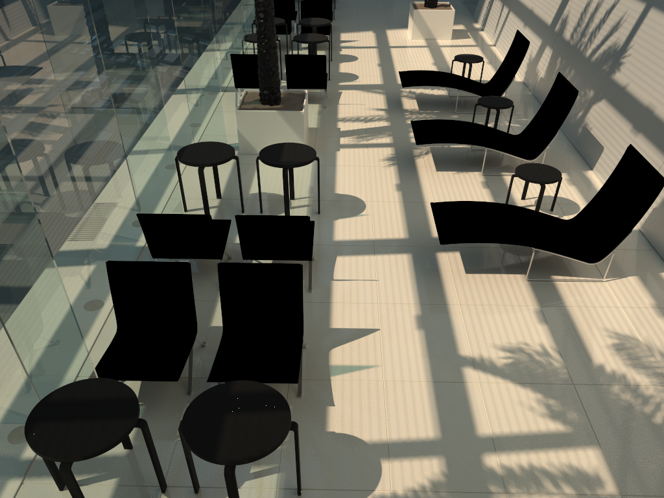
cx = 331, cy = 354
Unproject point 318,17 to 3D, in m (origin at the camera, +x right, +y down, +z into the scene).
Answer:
(-0.31, -7.95, 13.36)

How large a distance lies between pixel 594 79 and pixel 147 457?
28.1 ft

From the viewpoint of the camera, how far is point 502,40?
520 inches

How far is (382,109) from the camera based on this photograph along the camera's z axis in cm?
1016

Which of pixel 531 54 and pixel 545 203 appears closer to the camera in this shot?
pixel 545 203

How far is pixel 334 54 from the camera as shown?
42.6ft

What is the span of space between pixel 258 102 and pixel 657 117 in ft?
17.8

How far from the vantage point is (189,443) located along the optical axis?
339 centimetres

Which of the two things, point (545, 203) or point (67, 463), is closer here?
point (67, 463)

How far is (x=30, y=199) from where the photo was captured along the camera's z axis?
322cm

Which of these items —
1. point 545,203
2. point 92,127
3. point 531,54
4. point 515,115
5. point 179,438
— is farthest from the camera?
point 531,54

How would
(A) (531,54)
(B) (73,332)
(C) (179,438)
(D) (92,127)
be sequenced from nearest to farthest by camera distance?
1. (B) (73,332)
2. (C) (179,438)
3. (D) (92,127)
4. (A) (531,54)

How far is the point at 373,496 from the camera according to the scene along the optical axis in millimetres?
4024

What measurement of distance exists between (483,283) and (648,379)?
186 centimetres

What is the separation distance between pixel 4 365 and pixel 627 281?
5.91 metres

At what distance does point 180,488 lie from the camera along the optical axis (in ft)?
13.3

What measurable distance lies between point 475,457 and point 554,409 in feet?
2.95

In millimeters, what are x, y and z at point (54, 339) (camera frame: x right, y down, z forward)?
(-1922, -102, 3911)

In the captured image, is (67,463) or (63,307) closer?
(67,463)

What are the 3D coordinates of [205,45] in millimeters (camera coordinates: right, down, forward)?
(-1741, -4267, 7803)

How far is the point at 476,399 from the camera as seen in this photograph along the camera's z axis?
15.6 feet

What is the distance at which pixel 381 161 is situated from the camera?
843 cm

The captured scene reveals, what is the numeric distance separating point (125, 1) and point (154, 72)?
1.96 feet
